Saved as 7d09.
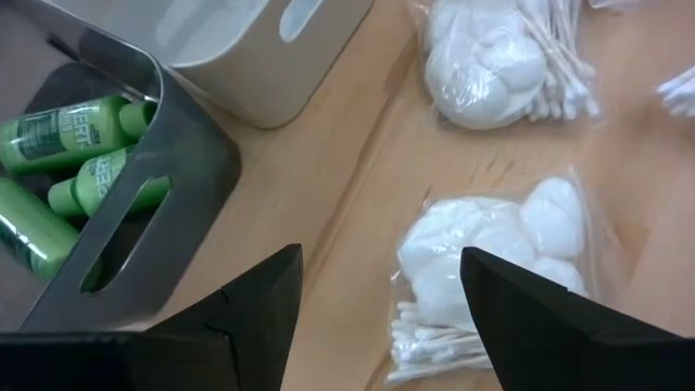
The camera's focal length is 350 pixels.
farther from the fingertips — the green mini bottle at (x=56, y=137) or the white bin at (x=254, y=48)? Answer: green mini bottle
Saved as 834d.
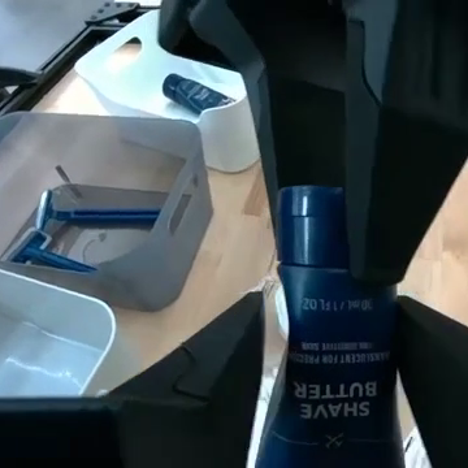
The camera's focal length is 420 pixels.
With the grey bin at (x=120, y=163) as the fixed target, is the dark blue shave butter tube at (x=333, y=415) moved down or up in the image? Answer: up
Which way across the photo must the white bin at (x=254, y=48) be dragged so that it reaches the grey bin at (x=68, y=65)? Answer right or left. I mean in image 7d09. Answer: left
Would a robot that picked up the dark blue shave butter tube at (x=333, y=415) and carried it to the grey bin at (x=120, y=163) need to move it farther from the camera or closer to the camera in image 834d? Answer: farther
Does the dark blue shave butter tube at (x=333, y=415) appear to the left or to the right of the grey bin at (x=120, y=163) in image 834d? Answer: right
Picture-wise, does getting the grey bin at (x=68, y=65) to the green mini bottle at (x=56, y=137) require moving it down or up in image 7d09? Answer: down
